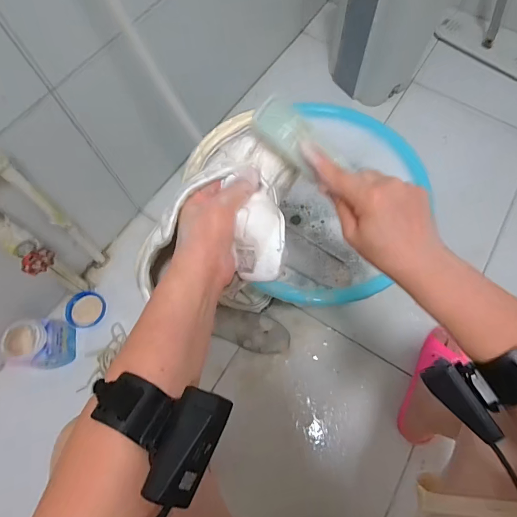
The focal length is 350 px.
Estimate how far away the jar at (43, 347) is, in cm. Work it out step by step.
Edge pixels: (0, 344), (76, 344)
Physical span ≈ 14.8 cm
Span in pixels = 76 − 0 = 76 px
Distance from the camera = focal length × physical span ÷ span in pixels = 350 × 14.8 ÷ 76 = 68.2 cm
